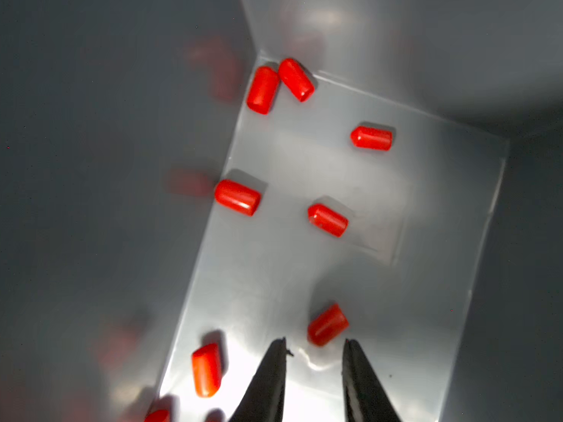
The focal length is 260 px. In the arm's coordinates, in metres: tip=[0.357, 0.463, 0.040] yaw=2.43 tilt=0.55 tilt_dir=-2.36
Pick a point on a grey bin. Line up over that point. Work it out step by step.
Grey bin: at (358, 261)
Where the gripper would land: (317, 337)
Gap right in the image ≈ 0.019 m
Gap up in the image ≈ 0.031 m
Image right, in the arm's axes = (cos(yaw), sin(yaw)) = (cos(2.43), sin(2.43)) = (-0.757, 0.653)
Image up, in the arm's axes = (-sin(yaw), cos(yaw)) = (-0.653, -0.757)
Move = gap right × image right + gap up × image up = 0.019 × (-0.757, 0.653) + 0.031 × (-0.653, -0.757) = (-0.035, -0.011) m
New position = tip + move = (0.357, 0.463) + (-0.035, -0.011) = (0.322, 0.452) m
Distance to move = √((-0.035)² + (-0.011)²) = 0.037 m
Lined up before moving (within 0.02 m)? 0.037 ≥ 0.02, so no
